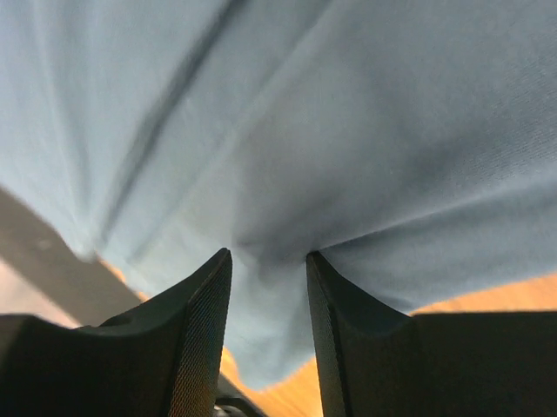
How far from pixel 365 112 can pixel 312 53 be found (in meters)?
0.023

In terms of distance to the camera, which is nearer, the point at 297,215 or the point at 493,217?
the point at 493,217

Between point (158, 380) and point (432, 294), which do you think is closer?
point (158, 380)

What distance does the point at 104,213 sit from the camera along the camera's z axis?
0.191 m

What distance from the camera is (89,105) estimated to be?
5.57 inches

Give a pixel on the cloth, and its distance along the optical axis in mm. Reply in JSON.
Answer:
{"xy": [365, 130], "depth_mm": 105}

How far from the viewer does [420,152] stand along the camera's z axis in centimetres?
10.3

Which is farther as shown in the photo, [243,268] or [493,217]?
[243,268]

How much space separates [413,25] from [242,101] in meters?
0.056

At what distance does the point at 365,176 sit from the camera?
0.374 ft

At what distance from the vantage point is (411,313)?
14.8 cm

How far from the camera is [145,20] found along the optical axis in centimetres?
10.7

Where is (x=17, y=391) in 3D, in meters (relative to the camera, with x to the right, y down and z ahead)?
(-0.027, 0.018, 0.035)

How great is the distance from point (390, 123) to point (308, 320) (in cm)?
11.3

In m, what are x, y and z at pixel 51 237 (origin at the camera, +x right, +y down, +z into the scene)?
(-0.158, 0.018, 0.235)

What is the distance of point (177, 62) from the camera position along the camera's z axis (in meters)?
0.113

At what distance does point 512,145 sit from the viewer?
0.093 meters

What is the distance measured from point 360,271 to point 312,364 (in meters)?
0.103
